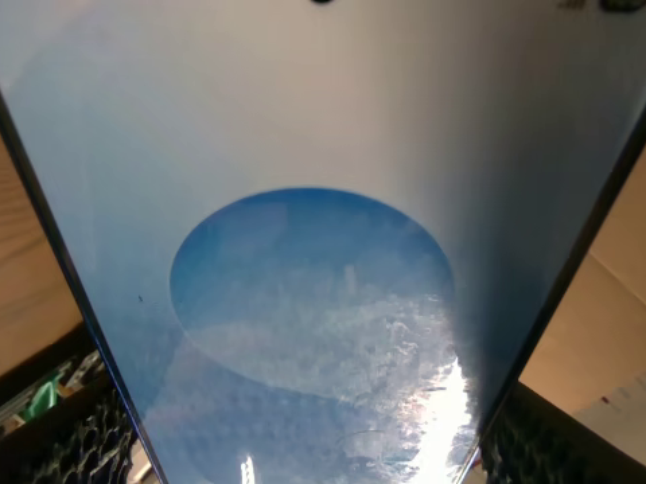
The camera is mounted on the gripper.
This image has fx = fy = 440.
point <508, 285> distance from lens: 2.6 inches.
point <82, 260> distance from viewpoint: 2.6 inches.
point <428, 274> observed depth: 2.6 inches.
